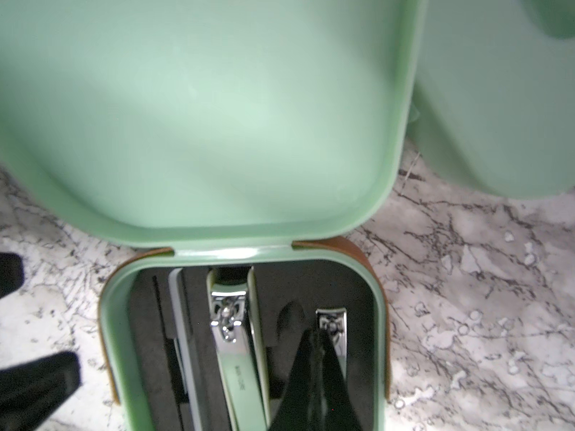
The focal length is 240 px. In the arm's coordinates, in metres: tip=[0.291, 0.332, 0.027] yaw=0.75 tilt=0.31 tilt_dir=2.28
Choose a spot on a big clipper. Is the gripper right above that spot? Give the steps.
Big clipper: pixel (238, 358)
Where the gripper would land: (318, 321)
Gap right in the image ~ -0.032 m
Gap up in the image ~ -0.005 m
Image right, in the arm's axes = (cos(yaw), sin(yaw)) = (cos(0.75), sin(0.75)) = (0.732, 0.682)
Image up, in the arm's axes = (-sin(yaw), cos(yaw)) = (-0.682, 0.732)
Move = gap right * image right + gap up * image up = -0.032 * (0.732, 0.682) + (-0.005) * (-0.682, 0.732) = (-0.020, -0.025) m
Goal = tip + move = (0.291, 0.332) + (-0.020, -0.025) = (0.271, 0.307) m
Length of the move = sqrt((-0.020)**2 + (-0.025)**2) = 0.032 m
Lined up (within 0.02 m)? 0.032 >= 0.02, so no
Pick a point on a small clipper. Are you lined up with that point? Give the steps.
Small clipper: pixel (333, 328)
Where the gripper would land: (318, 321)
Gap right in the image ~ 0.005 m
Gap up in the image ~ 0.006 m, after correcting for the viewing angle (in raw pixels, the point is below the landing spot)
Image right, in the arm's axes = (cos(yaw), sin(yaw)) = (cos(0.75), sin(0.75)) = (0.732, 0.682)
Image up, in the arm's axes = (-sin(yaw), cos(yaw)) = (-0.682, 0.732)
Move = gap right * image right + gap up * image up = 0.005 * (0.732, 0.682) + 0.006 * (-0.682, 0.732) = (0.000, 0.008) m
Goal = tip + move = (0.291, 0.332) + (0.000, 0.008) = (0.291, 0.340) m
Length of the move = sqrt(0.000**2 + 0.008**2) = 0.008 m
Lined up (within 0.02 m)? 0.008 < 0.02, so yes
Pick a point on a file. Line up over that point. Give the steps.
File: pixel (182, 336)
Where the gripper would land: (318, 321)
Gap right in the image ~ -0.055 m
Gap up in the image ~ 0.003 m
Image right, in the arm's axes = (cos(yaw), sin(yaw)) = (cos(0.75), sin(0.75)) = (0.732, 0.682)
Image up, in the arm's axes = (-sin(yaw), cos(yaw)) = (-0.682, 0.732)
Move = gap right * image right + gap up * image up = -0.055 * (0.732, 0.682) + 0.003 * (-0.682, 0.732) = (-0.042, -0.035) m
Goal = tip + move = (0.291, 0.332) + (-0.042, -0.035) = (0.249, 0.297) m
Length of the move = sqrt((-0.042)**2 + (-0.035)**2) = 0.055 m
Already lined up (within 0.02 m)? 0.055 >= 0.02, so no
